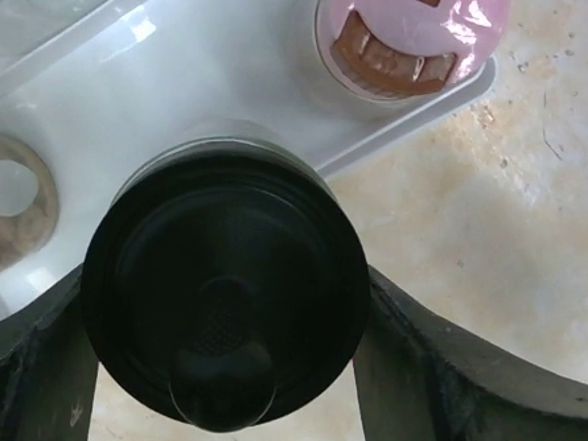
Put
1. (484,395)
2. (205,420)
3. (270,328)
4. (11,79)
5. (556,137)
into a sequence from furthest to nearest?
(556,137)
(11,79)
(270,328)
(205,420)
(484,395)

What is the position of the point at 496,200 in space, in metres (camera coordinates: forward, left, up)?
(0.277, -0.092, 0.010)

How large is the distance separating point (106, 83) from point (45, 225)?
0.072 metres

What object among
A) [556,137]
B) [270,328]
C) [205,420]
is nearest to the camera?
[205,420]

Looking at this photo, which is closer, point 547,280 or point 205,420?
point 205,420

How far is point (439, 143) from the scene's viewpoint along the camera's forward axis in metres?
0.270

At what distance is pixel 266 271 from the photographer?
0.118m

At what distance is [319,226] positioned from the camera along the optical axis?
12.2cm

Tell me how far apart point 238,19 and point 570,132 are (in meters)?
0.158

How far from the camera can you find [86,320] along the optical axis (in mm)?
115

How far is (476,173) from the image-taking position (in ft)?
0.899

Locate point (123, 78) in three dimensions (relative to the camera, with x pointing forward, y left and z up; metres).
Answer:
(0.256, 0.079, 0.066)

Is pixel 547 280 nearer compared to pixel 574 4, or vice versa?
pixel 574 4

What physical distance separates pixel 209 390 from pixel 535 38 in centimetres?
23.4

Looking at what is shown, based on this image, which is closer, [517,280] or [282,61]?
[282,61]

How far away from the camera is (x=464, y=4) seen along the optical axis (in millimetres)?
151

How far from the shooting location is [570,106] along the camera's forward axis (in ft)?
0.885

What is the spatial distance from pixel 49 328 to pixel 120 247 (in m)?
0.027

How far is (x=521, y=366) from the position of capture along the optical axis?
0.090m

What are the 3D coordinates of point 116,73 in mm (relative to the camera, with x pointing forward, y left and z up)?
(255, 82, 68)

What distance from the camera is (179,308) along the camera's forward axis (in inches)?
4.63

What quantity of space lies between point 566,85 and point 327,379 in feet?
0.668

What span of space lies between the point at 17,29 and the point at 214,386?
16.3 centimetres
